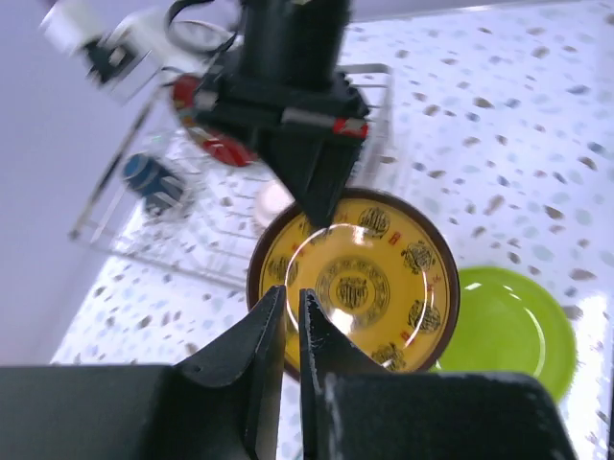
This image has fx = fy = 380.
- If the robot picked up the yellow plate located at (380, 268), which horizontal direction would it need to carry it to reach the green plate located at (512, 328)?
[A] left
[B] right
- B
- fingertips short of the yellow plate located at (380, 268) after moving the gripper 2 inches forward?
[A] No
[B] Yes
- B
